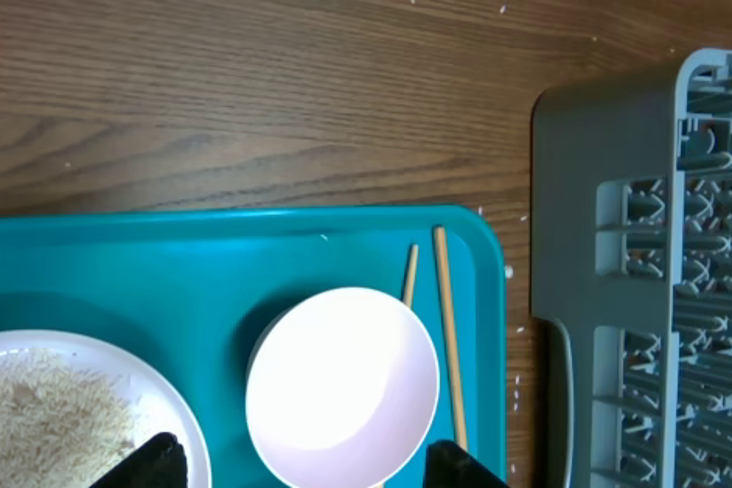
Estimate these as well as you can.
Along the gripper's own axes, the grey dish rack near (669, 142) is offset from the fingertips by 8 in to the right, 1 in up and 9 in forward.
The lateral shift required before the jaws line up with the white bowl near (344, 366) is 1 in to the right.
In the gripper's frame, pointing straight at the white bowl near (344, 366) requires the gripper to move down.
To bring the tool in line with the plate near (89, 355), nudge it left.
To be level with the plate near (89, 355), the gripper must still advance 6 in.
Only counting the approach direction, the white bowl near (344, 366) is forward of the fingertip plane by 8 in.
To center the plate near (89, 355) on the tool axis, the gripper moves 5 in to the left and 3 in down.
